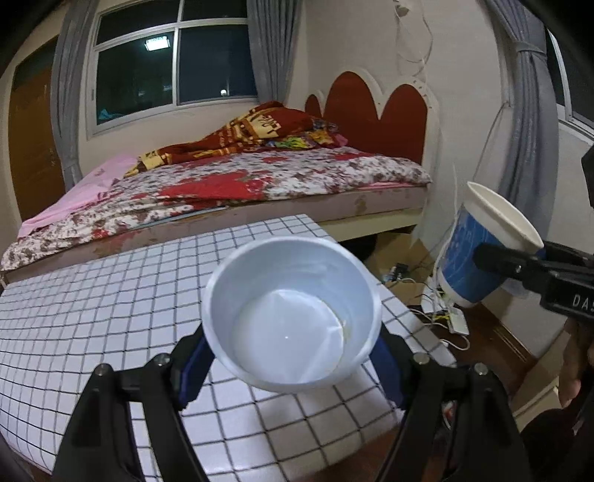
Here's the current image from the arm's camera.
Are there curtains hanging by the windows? Yes, grey ones.
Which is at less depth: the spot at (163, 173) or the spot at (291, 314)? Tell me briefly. the spot at (291, 314)
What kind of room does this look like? It looks like a bedroom.
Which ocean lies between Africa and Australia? The Indian Ocean lies between Africa and Australia.
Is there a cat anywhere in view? No, there's no cat.
